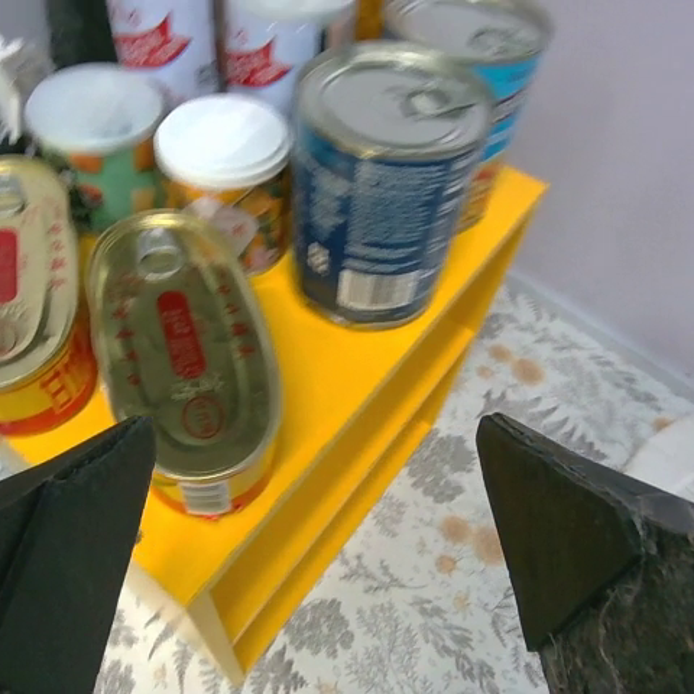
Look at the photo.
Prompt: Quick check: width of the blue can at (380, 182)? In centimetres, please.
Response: 7.7 cm

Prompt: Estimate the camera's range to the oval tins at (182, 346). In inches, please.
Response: 9.4 in

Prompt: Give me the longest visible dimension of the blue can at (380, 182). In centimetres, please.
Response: 13.4 cm

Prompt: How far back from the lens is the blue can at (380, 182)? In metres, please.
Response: 0.226 m

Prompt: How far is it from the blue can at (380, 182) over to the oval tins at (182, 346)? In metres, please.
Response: 0.105 m

